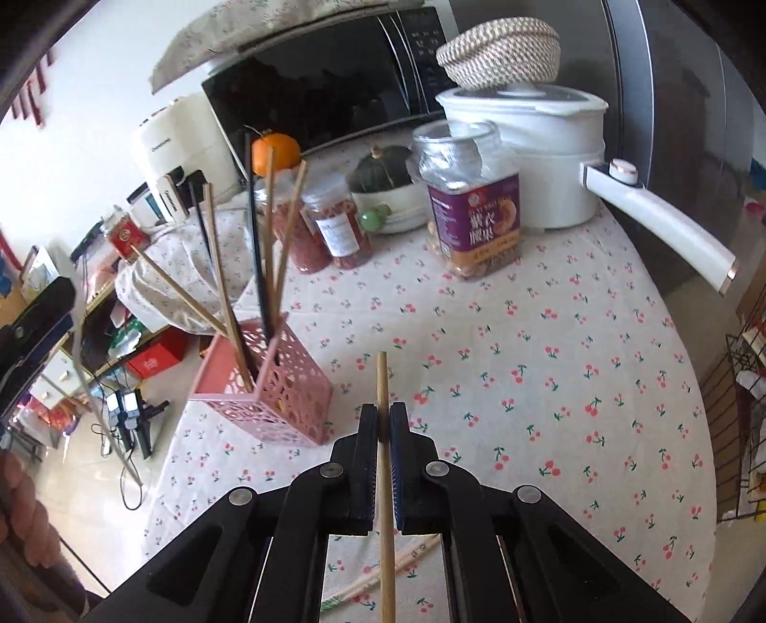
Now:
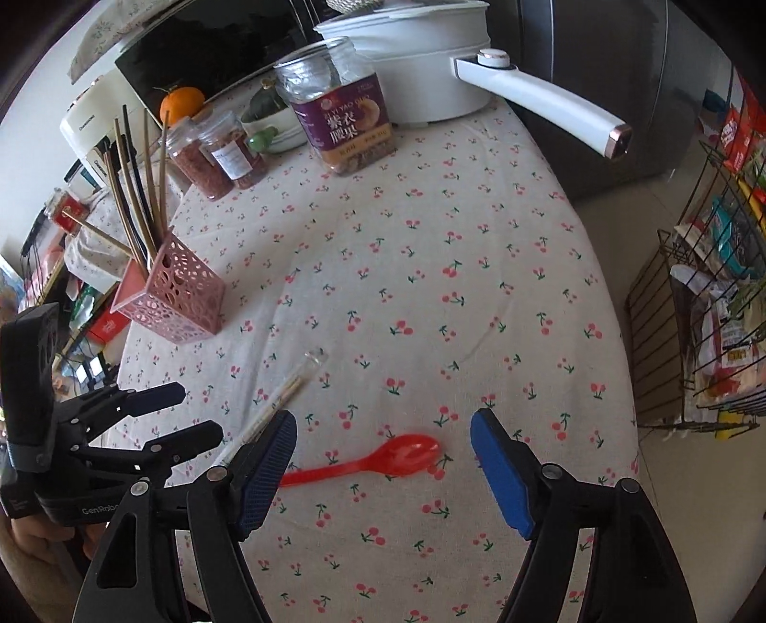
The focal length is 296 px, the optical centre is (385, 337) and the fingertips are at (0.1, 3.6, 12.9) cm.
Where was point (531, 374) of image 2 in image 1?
[652, 507]
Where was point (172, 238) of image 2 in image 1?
[284, 329]
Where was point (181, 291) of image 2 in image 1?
[290, 395]
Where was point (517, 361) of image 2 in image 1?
[643, 496]
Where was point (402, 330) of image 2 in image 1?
[551, 471]
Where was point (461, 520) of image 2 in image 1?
out of view
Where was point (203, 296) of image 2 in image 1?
[311, 401]
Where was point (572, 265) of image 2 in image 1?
[684, 398]
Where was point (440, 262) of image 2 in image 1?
[582, 398]
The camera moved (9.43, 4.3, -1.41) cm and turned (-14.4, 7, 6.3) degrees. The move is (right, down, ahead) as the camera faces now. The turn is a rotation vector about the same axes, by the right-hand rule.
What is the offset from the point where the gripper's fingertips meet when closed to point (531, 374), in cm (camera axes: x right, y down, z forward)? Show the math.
Match in image 1: (652, 507)
Lens distortion: too large to triangulate
Depth by eye ≈ 18.6 cm
Right of the camera ≈ 10.2 cm
Down from the camera ≈ 2.6 cm
From the fingertips = (right, down, depth) - fingertips = (10.2, 2.6, 18.6) - (0.1, 3.6, 12.9) = (10.1, -1.0, 5.7) cm
Is that point where the fingertips would close? no
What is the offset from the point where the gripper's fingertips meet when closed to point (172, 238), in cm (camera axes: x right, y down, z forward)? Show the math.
Match in image 1: (284, 329)
Lens distortion: too large to triangulate
Depth by eye ≈ 21.1 cm
Right of the camera ≈ -19.8 cm
Down from the camera ≈ -9.1 cm
From the fingertips = (right, down, depth) - fingertips = (-19.8, -9.1, 21.1) - (0.1, 3.6, 12.9) = (-19.9, -12.7, 8.2) cm
Is that point where the fingertips would close? no
